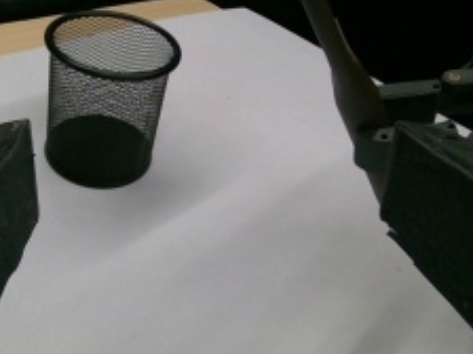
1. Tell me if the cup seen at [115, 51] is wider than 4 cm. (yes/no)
yes
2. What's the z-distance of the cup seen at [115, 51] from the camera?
About 13.5 in from the camera.
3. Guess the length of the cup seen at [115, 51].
It's 5.0 in long.
